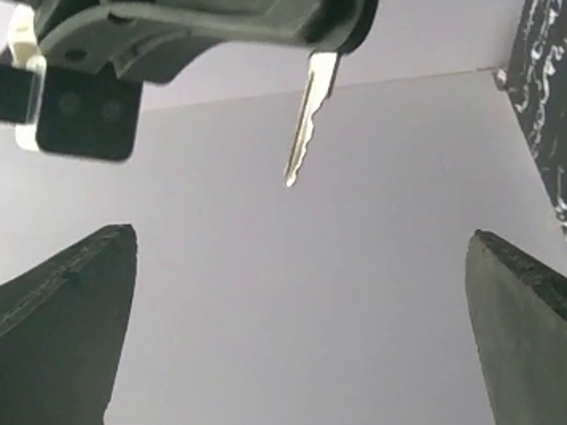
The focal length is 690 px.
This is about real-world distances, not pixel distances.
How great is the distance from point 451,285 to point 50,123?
0.65m

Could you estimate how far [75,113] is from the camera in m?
0.27

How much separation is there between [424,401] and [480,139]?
37.8 cm

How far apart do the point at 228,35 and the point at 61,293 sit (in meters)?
0.09

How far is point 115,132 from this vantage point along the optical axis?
0.28 metres

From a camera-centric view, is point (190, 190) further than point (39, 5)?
Yes

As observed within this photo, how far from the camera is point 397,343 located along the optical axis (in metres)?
0.80

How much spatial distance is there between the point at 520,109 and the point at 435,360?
358mm

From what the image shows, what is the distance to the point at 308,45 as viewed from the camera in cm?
15.7

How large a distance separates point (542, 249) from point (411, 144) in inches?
8.91

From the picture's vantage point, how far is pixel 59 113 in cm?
26.7

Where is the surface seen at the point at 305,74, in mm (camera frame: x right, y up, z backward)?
(32, 200, -982)

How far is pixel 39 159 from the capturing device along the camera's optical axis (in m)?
0.98

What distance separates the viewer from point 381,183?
91.9cm

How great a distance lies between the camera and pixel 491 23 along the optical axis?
936 millimetres

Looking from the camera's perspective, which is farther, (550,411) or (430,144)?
(430,144)

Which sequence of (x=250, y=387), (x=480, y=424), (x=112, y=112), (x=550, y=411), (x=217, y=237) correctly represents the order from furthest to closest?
(x=217, y=237) → (x=250, y=387) → (x=480, y=424) → (x=112, y=112) → (x=550, y=411)

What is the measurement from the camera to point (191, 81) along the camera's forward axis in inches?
38.65

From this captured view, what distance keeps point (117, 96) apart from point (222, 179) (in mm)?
668

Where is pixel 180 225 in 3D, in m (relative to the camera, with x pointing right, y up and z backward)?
(-0.133, -0.015, -0.912)

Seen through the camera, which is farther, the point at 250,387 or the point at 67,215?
the point at 67,215

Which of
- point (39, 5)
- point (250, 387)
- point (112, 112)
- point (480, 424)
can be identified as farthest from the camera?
point (250, 387)

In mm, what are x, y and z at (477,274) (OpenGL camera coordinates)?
(39, -12, -138)
